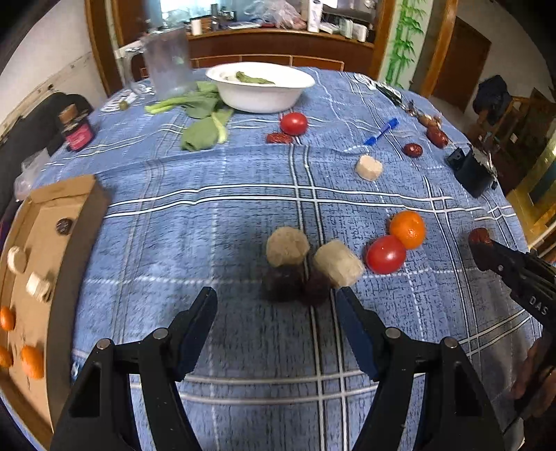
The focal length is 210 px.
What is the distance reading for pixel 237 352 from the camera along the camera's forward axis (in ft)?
0.40

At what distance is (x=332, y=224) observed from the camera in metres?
0.17

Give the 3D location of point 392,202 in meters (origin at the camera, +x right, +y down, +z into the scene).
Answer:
(0.117, -0.031, 0.192)

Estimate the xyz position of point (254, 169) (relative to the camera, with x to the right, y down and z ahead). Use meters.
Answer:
(-0.022, -0.063, 0.202)

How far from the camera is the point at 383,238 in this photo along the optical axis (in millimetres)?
143

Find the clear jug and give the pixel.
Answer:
[167, 64]

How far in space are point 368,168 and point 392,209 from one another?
0.157 feet

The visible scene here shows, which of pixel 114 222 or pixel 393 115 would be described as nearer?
pixel 114 222

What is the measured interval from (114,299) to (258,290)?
0.396 ft

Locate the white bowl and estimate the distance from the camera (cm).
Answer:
[261,88], 20.9 cm

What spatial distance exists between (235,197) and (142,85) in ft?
1.56

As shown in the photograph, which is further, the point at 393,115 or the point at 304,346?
the point at 393,115

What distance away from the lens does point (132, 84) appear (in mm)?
237

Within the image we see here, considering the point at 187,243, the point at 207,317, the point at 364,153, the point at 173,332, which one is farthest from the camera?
the point at 364,153

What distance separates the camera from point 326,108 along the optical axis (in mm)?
282

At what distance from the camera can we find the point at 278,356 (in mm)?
121

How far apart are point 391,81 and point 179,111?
0.97 metres

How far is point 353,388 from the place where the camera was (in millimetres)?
109

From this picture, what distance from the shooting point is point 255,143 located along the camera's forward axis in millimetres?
225

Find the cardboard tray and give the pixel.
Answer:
[75,208]
